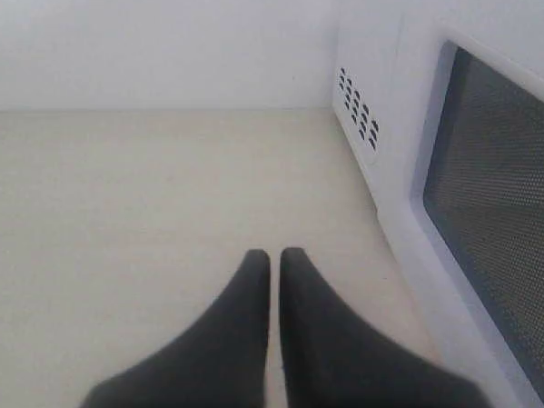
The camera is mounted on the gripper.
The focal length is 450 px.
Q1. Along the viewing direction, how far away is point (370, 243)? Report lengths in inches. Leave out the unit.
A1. 16.5

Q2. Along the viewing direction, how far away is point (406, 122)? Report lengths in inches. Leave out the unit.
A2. 13.8

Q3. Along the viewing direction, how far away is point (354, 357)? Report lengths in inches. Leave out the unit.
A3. 2.6

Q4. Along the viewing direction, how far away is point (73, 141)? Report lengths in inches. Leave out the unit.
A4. 22.9

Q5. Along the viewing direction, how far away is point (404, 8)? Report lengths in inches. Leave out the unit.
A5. 13.9

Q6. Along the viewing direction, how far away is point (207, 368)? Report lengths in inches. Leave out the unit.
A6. 2.5

